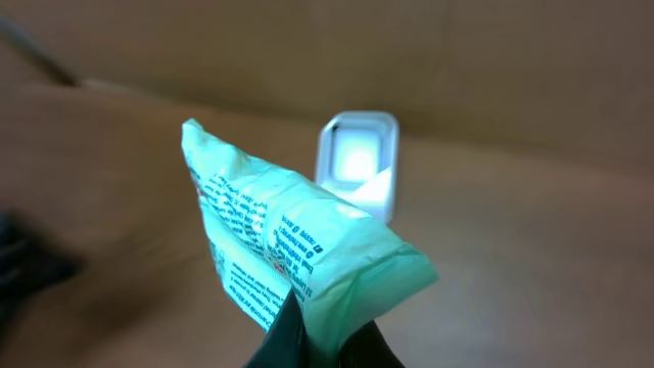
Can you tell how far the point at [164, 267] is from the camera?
0.468 metres

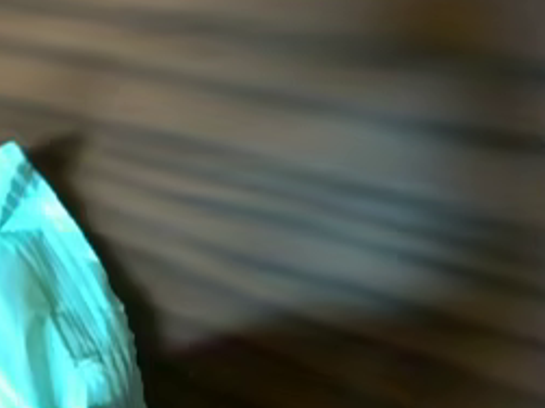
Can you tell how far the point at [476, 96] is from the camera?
0.093 metres

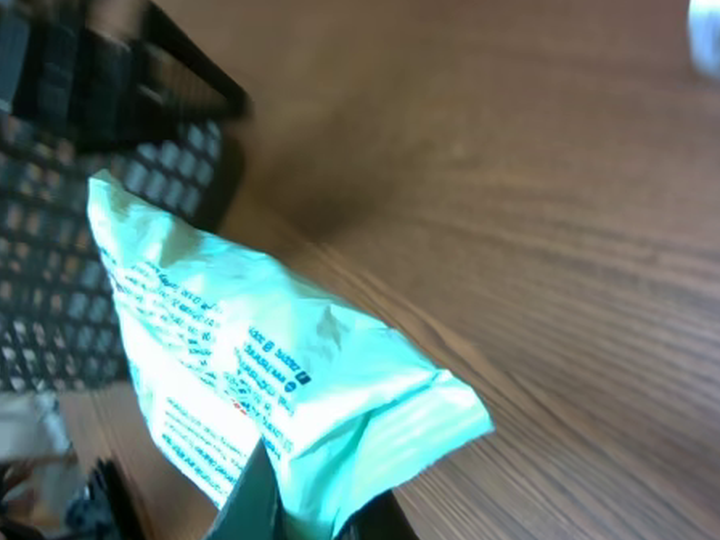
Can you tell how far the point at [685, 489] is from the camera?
0.277 metres

